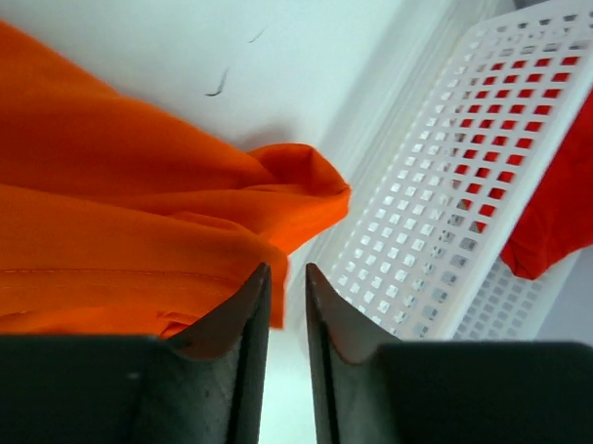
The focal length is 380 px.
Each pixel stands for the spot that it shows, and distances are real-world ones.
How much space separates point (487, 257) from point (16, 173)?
0.686ft

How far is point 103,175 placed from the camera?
0.493ft

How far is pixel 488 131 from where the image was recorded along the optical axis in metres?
0.235

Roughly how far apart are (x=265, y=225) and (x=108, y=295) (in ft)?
0.225

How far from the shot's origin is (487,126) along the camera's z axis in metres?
0.261

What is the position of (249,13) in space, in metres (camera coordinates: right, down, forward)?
(-0.021, -0.095, 0.173)

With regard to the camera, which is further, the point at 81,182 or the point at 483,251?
the point at 483,251

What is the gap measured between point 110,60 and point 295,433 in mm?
328

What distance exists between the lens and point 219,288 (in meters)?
0.160

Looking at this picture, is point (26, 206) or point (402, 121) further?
point (402, 121)

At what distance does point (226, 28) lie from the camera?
16.9 centimetres

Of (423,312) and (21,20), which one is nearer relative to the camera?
(21,20)

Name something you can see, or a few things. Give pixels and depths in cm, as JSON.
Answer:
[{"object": "orange cloth", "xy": [125, 232], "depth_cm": 13.7}]

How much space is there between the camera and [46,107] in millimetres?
130

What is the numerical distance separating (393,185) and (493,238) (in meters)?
0.100

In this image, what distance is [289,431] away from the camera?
1.096ft

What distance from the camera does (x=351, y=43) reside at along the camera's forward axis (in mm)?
220

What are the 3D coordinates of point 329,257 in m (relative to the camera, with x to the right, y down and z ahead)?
(0.024, 0.026, 0.278)
